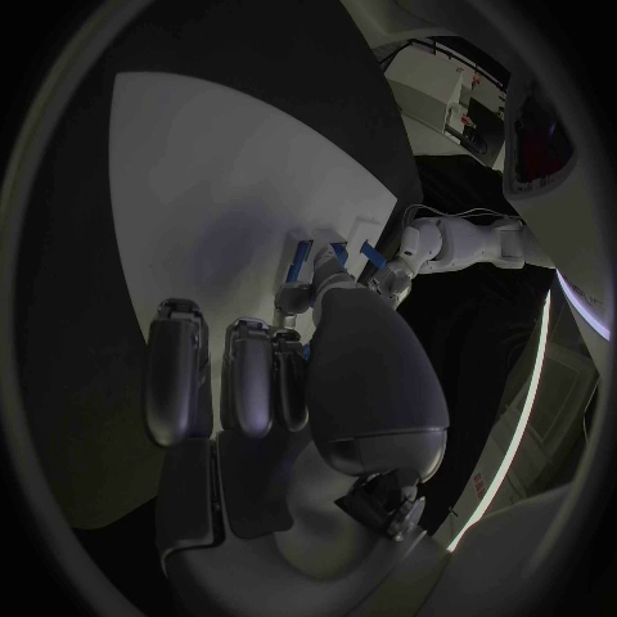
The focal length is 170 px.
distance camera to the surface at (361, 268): 36 centimeters
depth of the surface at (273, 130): 8 centimeters
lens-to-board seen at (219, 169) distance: 7 centimeters
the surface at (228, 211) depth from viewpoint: 9 centimeters
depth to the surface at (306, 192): 13 centimeters
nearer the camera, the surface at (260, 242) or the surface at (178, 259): the surface at (178, 259)
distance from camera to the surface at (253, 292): 15 centimeters
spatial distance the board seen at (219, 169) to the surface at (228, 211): 2 centimeters
